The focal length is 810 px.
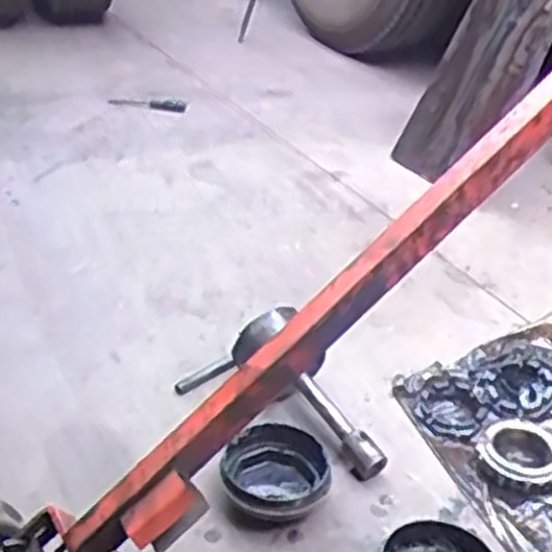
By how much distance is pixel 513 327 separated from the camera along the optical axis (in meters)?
1.587

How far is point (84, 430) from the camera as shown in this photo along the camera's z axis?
1309 mm

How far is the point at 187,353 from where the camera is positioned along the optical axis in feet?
4.832

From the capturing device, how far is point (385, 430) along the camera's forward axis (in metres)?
1.335

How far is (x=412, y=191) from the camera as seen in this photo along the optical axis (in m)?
2.112

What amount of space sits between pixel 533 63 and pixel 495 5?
7.18 inches

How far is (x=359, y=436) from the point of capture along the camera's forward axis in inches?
49.33

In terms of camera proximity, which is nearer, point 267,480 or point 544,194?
point 267,480

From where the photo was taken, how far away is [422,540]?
1.109 metres

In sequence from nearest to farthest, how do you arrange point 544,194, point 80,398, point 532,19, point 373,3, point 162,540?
1. point 162,540
2. point 80,398
3. point 532,19
4. point 544,194
5. point 373,3

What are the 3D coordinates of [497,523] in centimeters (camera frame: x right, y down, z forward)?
(32.3, 36.1, 118.5)

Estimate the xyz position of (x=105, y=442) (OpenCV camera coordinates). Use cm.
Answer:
(-27.4, 26.9, 129.1)

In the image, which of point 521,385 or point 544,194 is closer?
point 521,385

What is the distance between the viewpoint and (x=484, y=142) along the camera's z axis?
0.892 m

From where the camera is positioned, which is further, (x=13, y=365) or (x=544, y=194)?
(x=544, y=194)

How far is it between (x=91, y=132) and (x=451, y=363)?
1.255m

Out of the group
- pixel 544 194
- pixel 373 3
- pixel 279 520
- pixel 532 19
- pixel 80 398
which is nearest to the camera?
pixel 279 520

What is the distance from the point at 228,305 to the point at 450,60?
3.073ft

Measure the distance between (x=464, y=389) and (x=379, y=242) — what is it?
0.614 metres

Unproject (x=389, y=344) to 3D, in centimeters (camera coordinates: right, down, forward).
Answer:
(22.7, 13.8, 161.8)

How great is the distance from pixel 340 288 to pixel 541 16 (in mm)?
1305

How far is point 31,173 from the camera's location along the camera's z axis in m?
2.085

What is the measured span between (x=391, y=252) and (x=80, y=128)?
1.586 meters
